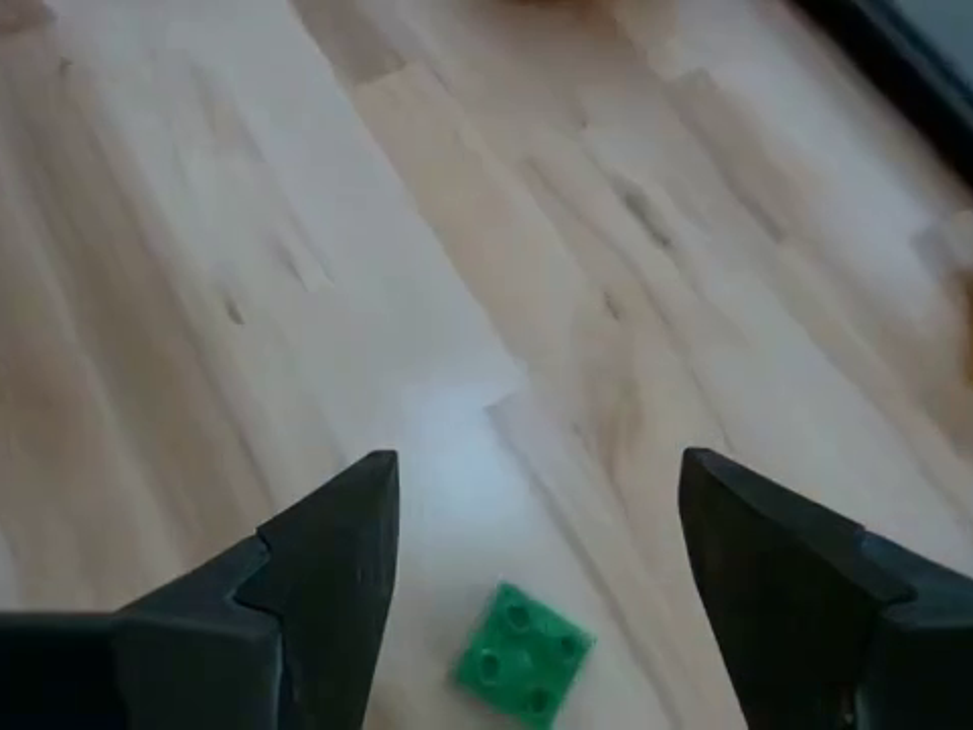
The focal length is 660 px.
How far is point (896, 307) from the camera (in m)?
0.269
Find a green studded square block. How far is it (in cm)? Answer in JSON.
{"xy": [524, 653], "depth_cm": 19.2}
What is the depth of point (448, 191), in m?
0.265
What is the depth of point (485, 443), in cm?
23.0
